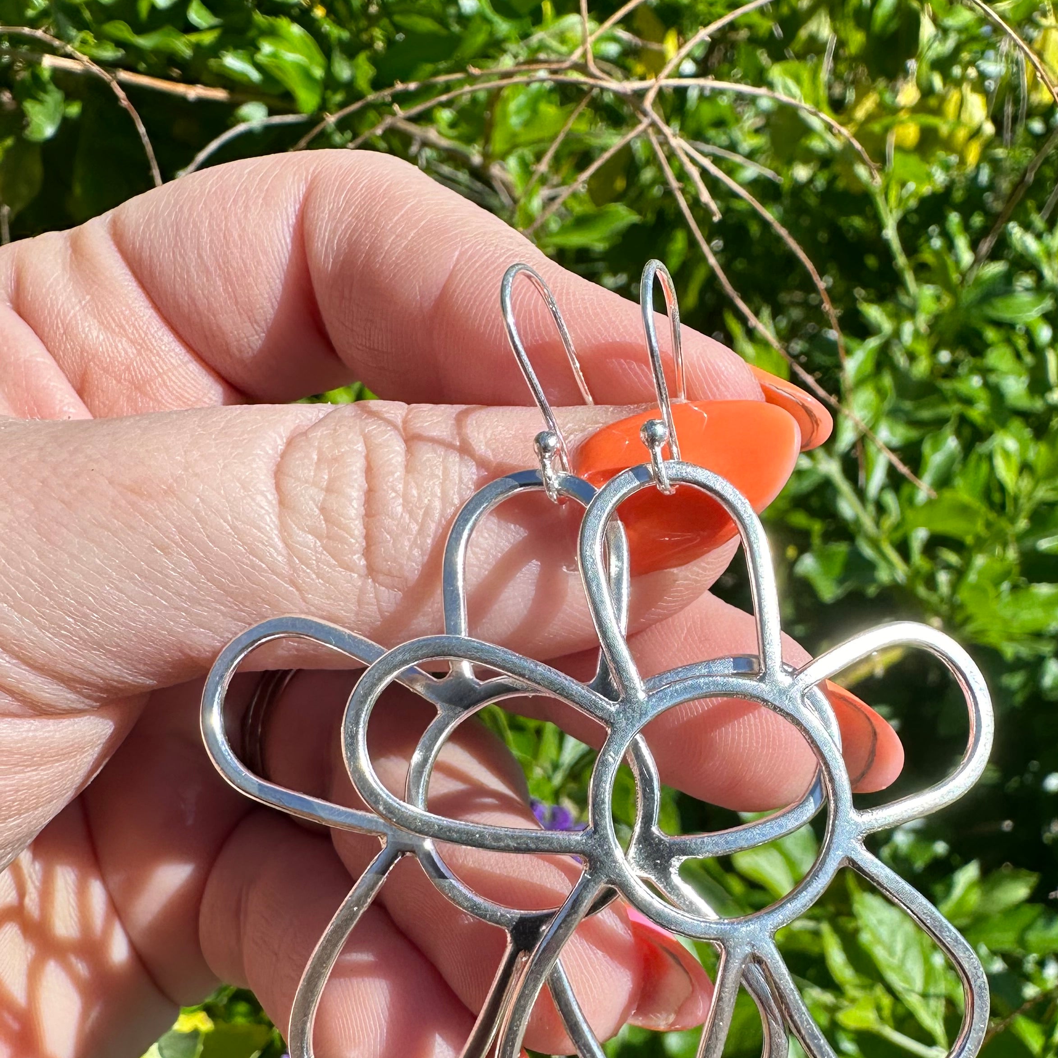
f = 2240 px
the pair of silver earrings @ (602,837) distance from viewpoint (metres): 0.173
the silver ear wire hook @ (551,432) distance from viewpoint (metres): 0.180
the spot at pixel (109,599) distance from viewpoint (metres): 0.182
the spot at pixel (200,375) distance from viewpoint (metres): 0.224
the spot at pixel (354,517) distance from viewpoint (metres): 0.182
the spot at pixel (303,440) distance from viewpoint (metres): 0.182
